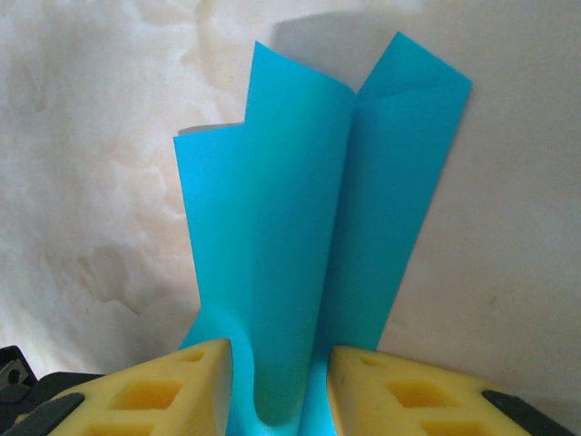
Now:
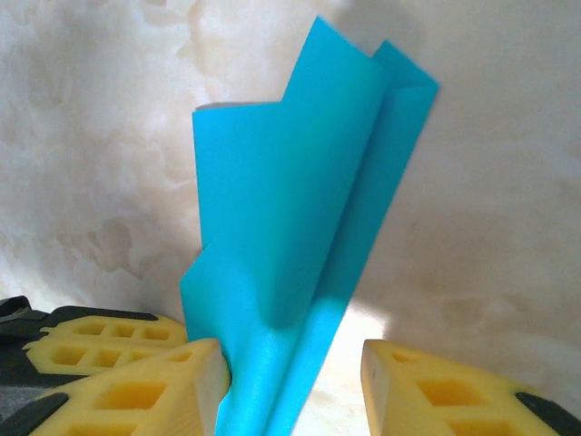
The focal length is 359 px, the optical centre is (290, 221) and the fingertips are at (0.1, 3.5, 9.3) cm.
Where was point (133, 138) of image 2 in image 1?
[129, 157]
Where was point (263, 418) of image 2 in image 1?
out of view
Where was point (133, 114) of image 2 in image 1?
[128, 130]
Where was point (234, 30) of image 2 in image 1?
[254, 32]
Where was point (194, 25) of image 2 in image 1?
[203, 26]
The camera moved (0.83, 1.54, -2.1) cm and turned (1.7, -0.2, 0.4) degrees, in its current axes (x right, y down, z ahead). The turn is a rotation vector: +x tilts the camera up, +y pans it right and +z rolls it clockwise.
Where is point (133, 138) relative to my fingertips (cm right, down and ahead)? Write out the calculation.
Same point in image 1: (129, 157)
Lens distortion: small
Without the rotation = (129, 157) rotated by (-1.7, 0.2, -0.4) degrees = (131, 169)
Disparity in y = 169 − 138 = 31 px
Pixels from centre = 169 − 221 = -52 px
Depth = (focal length × move down − pixels from centre × move ahead) ÷ disparity = (359 × 1.54 − (-52) × (-2.1)) ÷ 31 = (552.86 − 109.2) ÷ 31 = 443.66 ÷ 31 = 14.3 cm
Right of the camera = (x − centre x) × depth ÷ focal length = (133 − 290) × 14.3 ÷ 359 = -6.3 cm
Down from the camera = (y − centre y) × depth ÷ focal length = (138 − 221) × 14.3 ÷ 359 = -3.3 cm
Offset = (right, down, depth) − fingertips = (-6.3, -3.3, 14.3) − (0.1, 3.5, 9.3) = (-6.4, -6.8, 5.0) cm
Would closing now pinch that exact spot? no
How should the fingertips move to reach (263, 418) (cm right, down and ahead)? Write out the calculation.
Same point in image 1: out of view, so can't triangulate
Depth by eye ≈ 11.4 cm
Right of the camera = (x − centre x) × depth ÷ focal length = (263 − 290) × 11.4 ÷ 359 = -0.9 cm
Down from the camera = (y − centre y) × depth ÷ focal length = (418 − 221) × 11.4 ÷ 359 = 6.3 cm
Offset = (right, down, depth) − fingertips = (-0.9, 6.3, 11.4) − (0.1, 3.5, 9.3) = (-1.0, 2.8, 2.1) cm
Would closing now pinch that exact spot? no
